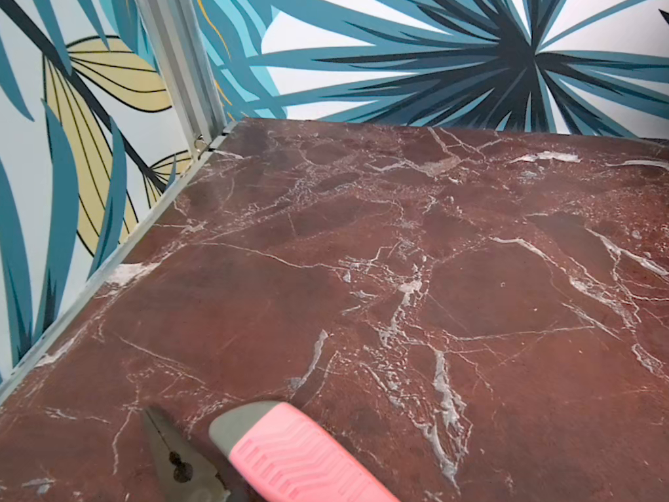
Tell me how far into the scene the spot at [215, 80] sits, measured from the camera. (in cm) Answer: 48.0 cm or so.
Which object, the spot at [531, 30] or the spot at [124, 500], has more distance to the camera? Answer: The more distant is the spot at [531, 30].
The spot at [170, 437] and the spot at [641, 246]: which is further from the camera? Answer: That's the spot at [641, 246].
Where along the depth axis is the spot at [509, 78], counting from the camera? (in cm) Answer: It's about 39.2 cm away.
